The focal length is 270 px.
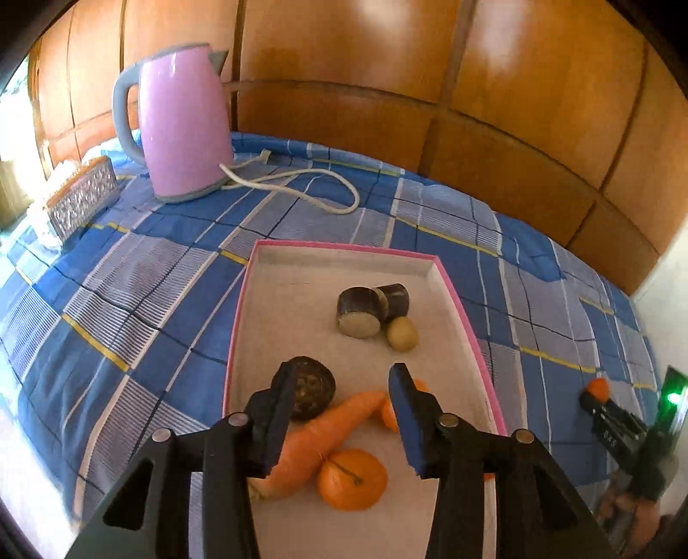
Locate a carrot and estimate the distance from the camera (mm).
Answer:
[318,434], 140 mm

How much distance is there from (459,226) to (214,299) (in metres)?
0.338

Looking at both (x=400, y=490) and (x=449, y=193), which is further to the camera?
(x=449, y=193)

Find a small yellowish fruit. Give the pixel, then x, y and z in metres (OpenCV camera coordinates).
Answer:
(402,333), at (0.048, 0.027, 0.206)

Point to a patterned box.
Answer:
[82, 198]

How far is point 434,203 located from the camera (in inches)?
15.31

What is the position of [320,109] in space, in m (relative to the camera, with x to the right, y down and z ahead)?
(-0.037, -0.334, 0.377)

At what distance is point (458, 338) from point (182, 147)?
1.334 feet

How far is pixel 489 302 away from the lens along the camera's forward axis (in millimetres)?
282

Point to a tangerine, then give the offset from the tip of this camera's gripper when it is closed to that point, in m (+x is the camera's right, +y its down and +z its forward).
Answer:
(353,478), offset (0.006, 0.061, -0.013)

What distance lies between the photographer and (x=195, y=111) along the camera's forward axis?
24.4 centimetres

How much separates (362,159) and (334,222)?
0.623ft

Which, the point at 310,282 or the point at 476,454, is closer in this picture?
the point at 476,454

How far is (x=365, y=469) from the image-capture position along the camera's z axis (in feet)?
0.404

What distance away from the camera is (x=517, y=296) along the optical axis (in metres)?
0.298

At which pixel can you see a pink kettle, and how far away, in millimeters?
(183, 125), 247 millimeters

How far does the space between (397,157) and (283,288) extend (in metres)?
0.342

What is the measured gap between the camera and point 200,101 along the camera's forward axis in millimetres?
239

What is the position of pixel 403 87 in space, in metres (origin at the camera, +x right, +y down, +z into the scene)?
(0.101, -0.346, 0.321)

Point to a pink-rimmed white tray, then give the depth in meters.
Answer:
(465, 328), 0.212 meters

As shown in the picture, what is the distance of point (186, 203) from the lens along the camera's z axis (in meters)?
0.321

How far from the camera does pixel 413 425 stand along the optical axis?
7.7 cm

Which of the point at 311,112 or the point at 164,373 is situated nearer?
the point at 164,373
